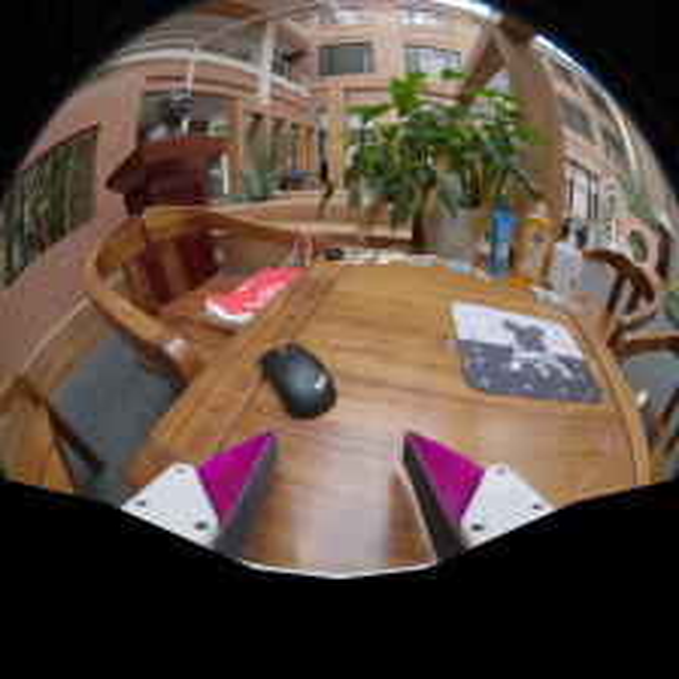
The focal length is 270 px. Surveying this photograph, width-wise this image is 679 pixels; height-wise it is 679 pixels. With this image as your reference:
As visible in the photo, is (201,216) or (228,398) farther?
(201,216)

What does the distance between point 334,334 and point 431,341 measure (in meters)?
0.13

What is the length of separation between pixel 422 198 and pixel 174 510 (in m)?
1.07

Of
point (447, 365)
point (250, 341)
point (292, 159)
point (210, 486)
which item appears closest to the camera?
point (210, 486)

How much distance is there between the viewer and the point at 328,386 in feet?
0.83

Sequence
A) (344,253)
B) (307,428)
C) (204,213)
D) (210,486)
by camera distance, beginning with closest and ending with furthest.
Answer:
(210,486)
(307,428)
(344,253)
(204,213)

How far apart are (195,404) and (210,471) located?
0.18m

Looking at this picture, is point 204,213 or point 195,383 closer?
point 195,383

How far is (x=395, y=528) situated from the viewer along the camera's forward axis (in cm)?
15.3

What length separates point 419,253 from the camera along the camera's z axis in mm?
1242

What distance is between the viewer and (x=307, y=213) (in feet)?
6.72

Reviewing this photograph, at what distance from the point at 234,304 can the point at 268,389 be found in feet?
1.52

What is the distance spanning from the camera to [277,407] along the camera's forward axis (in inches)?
9.92

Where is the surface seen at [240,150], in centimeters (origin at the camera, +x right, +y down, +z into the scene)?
(-197.5, -376.5, 399.6)

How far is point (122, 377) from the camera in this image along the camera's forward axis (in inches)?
40.98

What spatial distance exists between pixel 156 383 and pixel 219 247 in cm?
131.9

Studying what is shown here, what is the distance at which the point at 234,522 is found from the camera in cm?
7.4

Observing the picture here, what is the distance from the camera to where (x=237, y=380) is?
0.916ft

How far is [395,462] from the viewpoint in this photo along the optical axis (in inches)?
7.98

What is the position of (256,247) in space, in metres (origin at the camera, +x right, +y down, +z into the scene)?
(-0.639, -0.699, 1.871)

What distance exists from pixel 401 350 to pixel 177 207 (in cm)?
94.1

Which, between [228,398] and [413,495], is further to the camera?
[228,398]

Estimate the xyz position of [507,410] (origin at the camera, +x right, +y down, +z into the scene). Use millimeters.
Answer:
(182, 78, 238)
